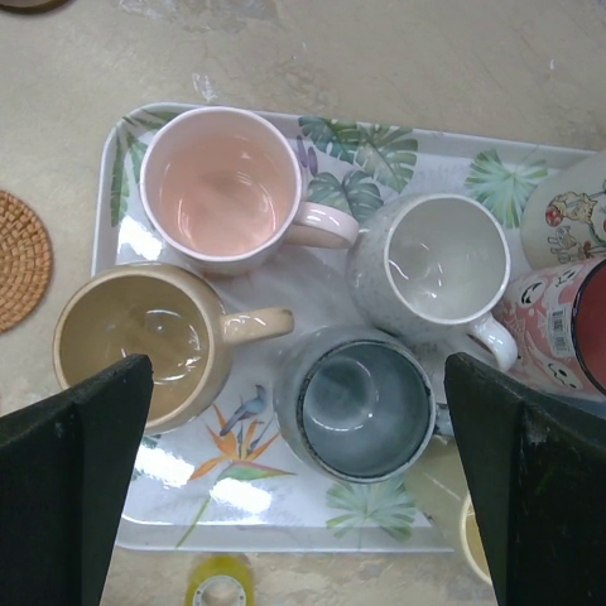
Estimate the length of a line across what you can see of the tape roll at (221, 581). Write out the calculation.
Real size ≈ 4.4 cm
Opposite edges: (190, 580), (251, 580)
Size in the image = 251 - 190 = 61 px
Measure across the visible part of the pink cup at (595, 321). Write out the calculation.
Real size ≈ 7.5 cm
Opposite edges: (595, 259), (595, 398)
Size in the image = 398 - 259 = 139 px
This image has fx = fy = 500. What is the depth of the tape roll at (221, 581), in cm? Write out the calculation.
Distance = focal length × real size / size in the image = 500 × 4.4 / 61 = 36.1 cm
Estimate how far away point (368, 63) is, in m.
0.385
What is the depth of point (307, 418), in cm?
34.8
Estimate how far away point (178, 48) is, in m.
0.365
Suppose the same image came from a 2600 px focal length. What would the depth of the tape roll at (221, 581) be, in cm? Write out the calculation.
Distance = focal length × real size / size in the image = 2600 × 4.4 / 61 = 187.5 cm
